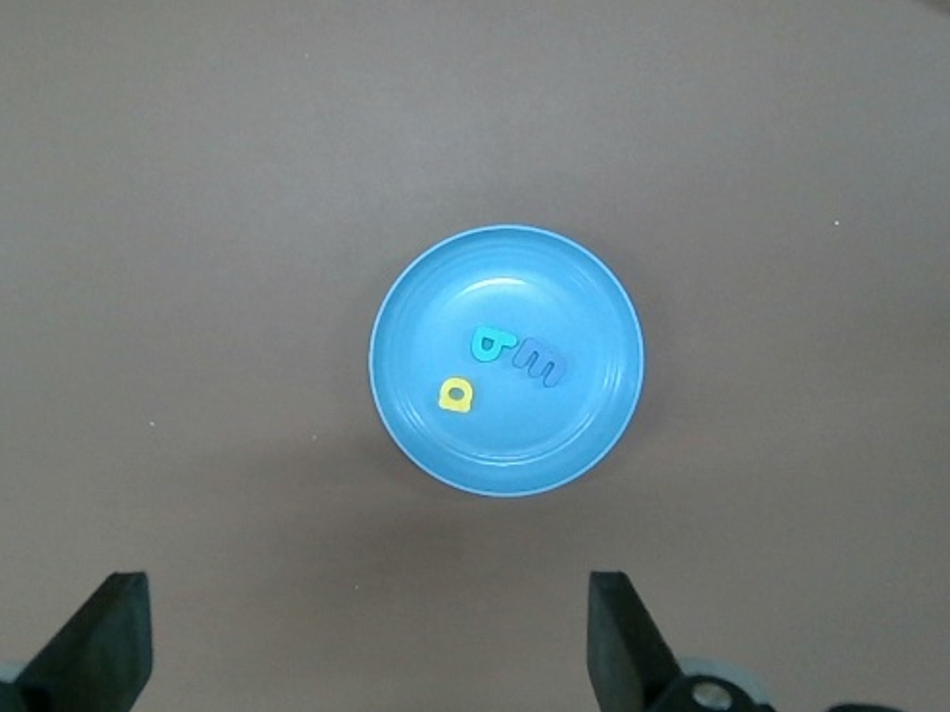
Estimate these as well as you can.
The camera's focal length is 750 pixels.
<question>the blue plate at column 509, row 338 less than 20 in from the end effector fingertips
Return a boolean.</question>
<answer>true</answer>
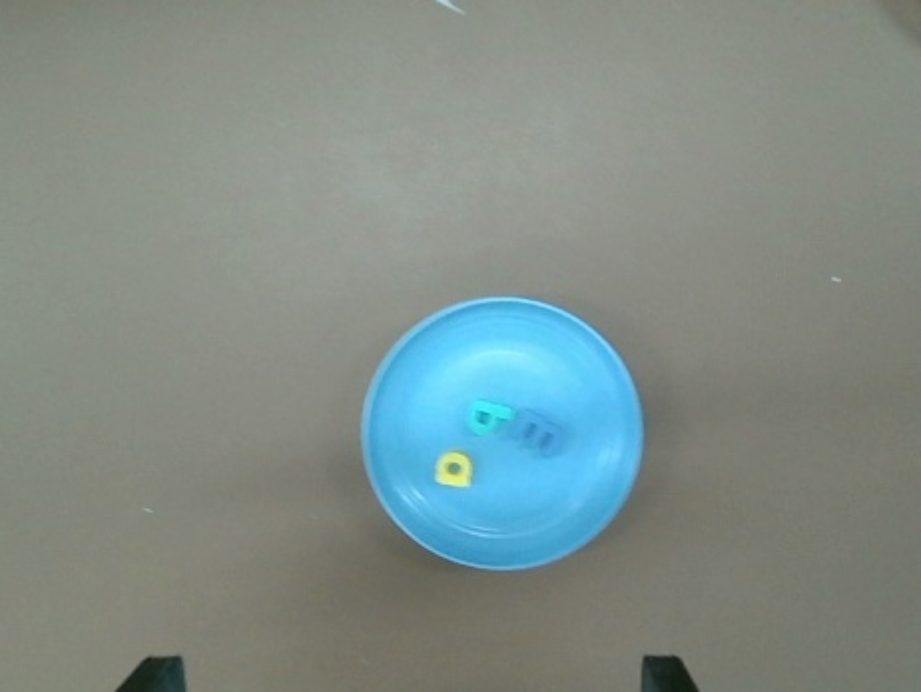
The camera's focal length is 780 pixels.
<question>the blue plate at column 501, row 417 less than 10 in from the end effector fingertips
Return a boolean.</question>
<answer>false</answer>
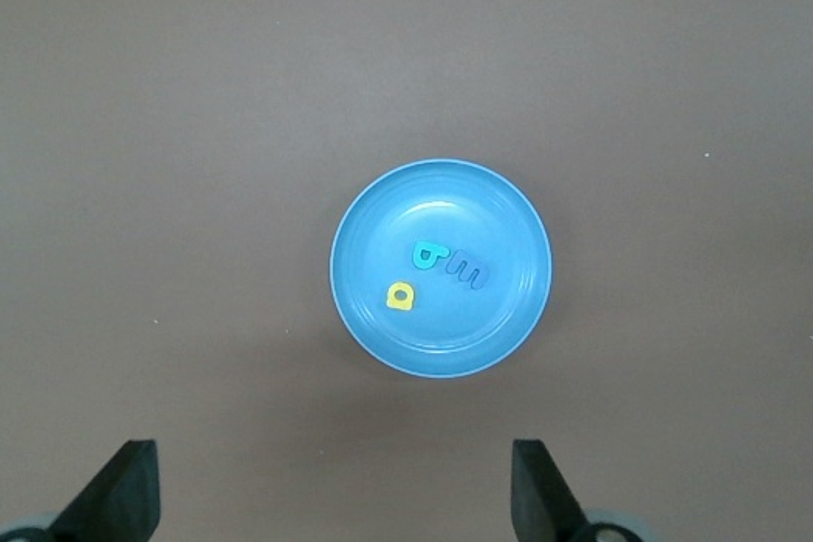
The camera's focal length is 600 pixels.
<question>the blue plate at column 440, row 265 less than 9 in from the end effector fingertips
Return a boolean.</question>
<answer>false</answer>
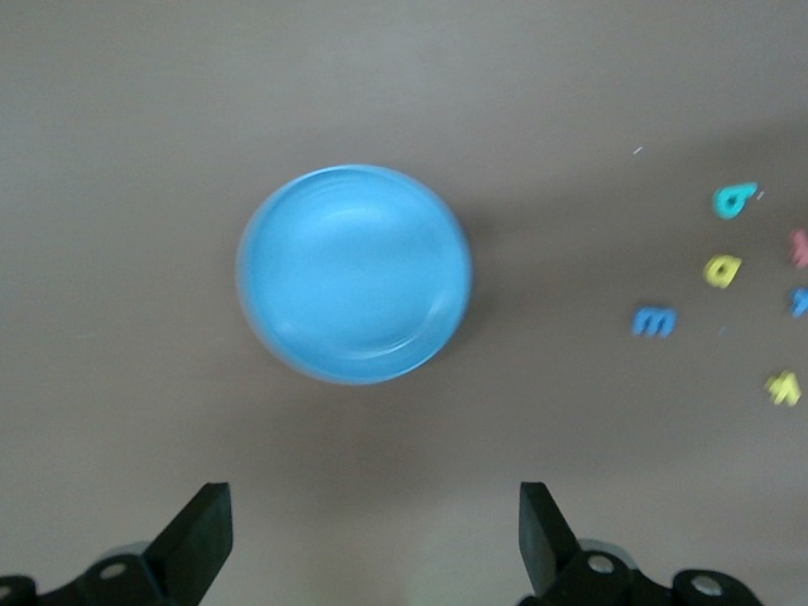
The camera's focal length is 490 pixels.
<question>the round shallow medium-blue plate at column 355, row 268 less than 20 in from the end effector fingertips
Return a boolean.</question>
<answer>true</answer>
